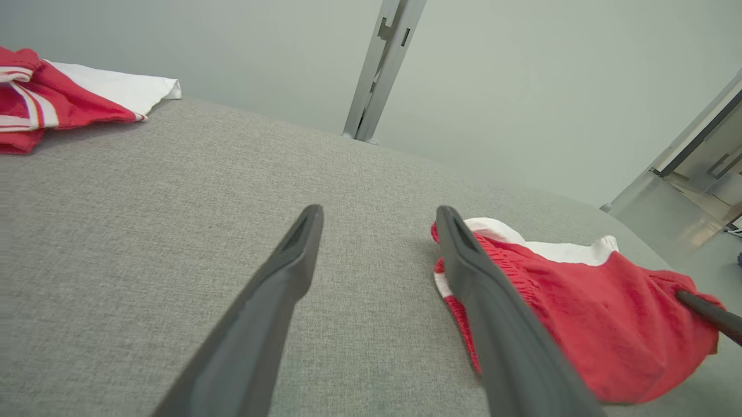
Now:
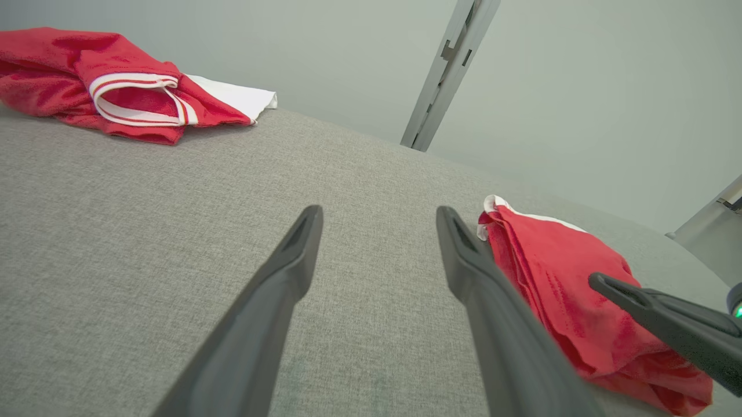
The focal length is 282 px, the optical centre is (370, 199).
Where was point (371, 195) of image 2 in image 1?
[286, 197]
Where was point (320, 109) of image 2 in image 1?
[252, 96]
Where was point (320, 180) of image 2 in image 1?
[221, 185]
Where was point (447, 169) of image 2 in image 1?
[382, 159]
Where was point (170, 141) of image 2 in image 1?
[20, 149]
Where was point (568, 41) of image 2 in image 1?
[506, 19]
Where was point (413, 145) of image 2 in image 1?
[357, 131]
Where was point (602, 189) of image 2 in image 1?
[544, 166]
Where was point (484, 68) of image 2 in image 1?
[424, 47]
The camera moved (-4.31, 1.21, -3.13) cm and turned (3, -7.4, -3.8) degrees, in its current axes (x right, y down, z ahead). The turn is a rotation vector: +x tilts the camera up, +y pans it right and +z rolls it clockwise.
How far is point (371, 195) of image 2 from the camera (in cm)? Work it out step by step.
In image 1: (286, 197)
Lens distortion: small
Corrected for the turn = (286, 197) rotated by (-3, 7.4, 3.8) degrees = (324, 207)
Disparity in x = 324 - 371 = -47 px
Pixels from centre = 324 - 370 = -46 px
Depth = (focal length · move right - pixels from centre · move ahead) / disparity = (282 · (-4.31) - (-46) · (-3.13)) / (-47) = (-1215.42 - 143.98) / (-47) = -1359.4 / (-47) = 28.9 cm
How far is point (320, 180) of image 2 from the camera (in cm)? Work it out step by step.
In image 1: (221, 185)
Lens distortion: small
Corrected for the turn = (221, 185) rotated by (-3, 7.4, 3.8) degrees = (266, 192)
Disparity in x = 266 - 320 = -54 px
Pixels from centre = 266 - 370 = -104 px
Depth = (focal length · move right - pixels from centre · move ahead) / disparity = (282 · (-4.31) - (-104) · (-3.13)) / (-54) = (-1215.42 - 325.52) / (-54) = -1540.94 / (-54) = 28.5 cm
